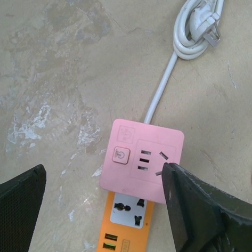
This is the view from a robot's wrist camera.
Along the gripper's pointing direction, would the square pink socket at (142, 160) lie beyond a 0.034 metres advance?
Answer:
Nope.
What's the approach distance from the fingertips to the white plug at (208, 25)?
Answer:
Approximately 0.162 metres.
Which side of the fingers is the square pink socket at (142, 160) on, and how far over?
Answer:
0.026 metres right.
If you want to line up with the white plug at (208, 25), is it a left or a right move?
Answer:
Right.
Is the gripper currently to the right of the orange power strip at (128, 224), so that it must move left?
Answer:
Nope.
